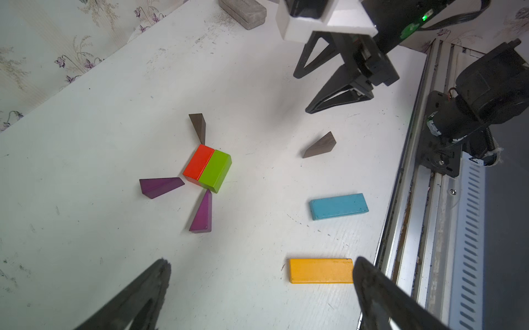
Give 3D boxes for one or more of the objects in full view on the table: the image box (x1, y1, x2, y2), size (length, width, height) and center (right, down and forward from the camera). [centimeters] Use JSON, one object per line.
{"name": "purple triangular block", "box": [189, 189, 212, 233], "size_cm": [5.9, 2.5, 2.9], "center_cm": [-8.9, 7.1, 29.1]}
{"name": "purple triangular block", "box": [139, 177, 185, 199], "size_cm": [6.1, 2.2, 2.9], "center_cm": [-16.6, 3.6, 30.5]}
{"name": "green block", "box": [198, 150, 232, 193], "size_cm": [6.2, 3.3, 3.0], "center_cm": [-8.2, 1.3, 31.9]}

